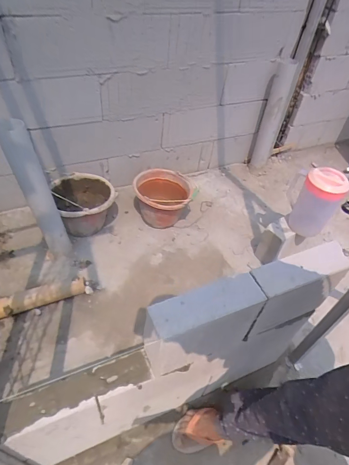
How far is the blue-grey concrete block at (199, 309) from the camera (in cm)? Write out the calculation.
Opposite edges: (157, 337), (265, 296)
Actual size ≈ 25.2 cm
Size in pixels = √((265 - 157)² + (337 - 296)²) = 116 px
Focal length ≈ 320 px
Distance from the camera = focal length × actual size / size in pixels = 320 × 25.2 / 116 = 69.5 cm
